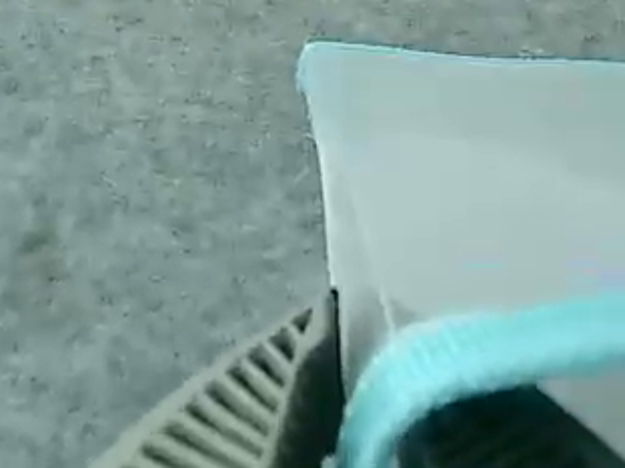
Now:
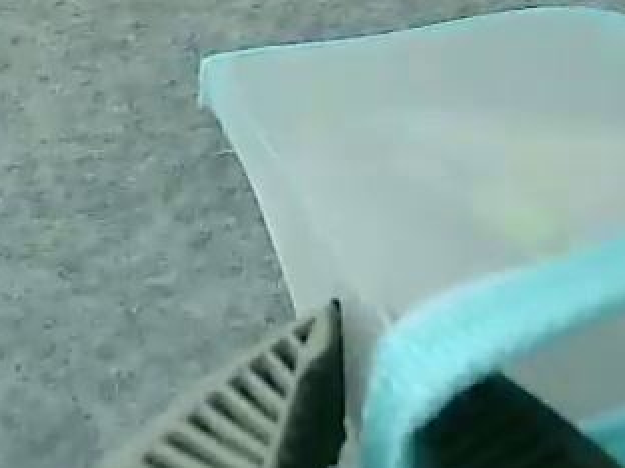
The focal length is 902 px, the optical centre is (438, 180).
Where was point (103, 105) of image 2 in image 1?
[229, 73]
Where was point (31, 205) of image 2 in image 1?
[151, 160]
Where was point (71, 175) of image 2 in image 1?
[192, 137]
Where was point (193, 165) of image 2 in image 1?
[309, 146]
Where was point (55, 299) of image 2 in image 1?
[166, 255]
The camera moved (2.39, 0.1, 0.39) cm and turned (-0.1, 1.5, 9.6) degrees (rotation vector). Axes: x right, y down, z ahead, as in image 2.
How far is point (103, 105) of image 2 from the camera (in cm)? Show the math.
In image 1: (229, 73)
Lens distortion: small
Without the rotation = (229, 73) rotated by (0.1, -1.5, -9.6) degrees = (189, 109)
Shift in x = 189 - 103 = 86 px
Pixels from centre = 189 - 438 = -249 px
Depth = (focal length · move right - pixels from centre · move ahead) / shift = (902 · 2.39 - (-249) · 0.39) / 86 = (2155.78 - (-97.11)) / 86 = 2252.89 / 86 = 26.2 cm
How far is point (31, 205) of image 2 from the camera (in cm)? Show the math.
In image 1: (151, 160)
Lens distortion: small
Without the rotation = (151, 160) rotated by (0.1, -1.5, -9.6) degrees = (125, 209)
Shift in x = 125 - 31 = 94 px
Pixels from centre = 125 - 438 = -313 px
Depth = (focal length · move right - pixels from centre · move ahead) / shift = (902 · 2.39 - (-313) · 0.39) / 94 = (2155.78 - (-122.07)) / 94 = 2277.85 / 94 = 24.2 cm
